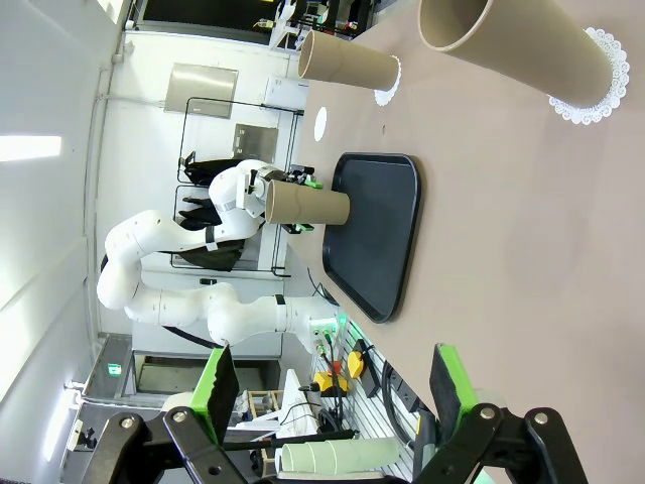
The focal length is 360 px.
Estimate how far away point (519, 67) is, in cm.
19.8
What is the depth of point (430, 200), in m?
0.472
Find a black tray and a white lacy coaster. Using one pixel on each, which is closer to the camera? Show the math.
Black tray: at (366, 251), depth ~ 64.6 cm
White lacy coaster: at (578, 115), depth ~ 24.9 cm
Compare the depths: 24.9 < 64.6
Answer: white lacy coaster
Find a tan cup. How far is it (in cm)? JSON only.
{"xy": [333, 59], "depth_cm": 52.4}
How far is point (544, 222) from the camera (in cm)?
29.3
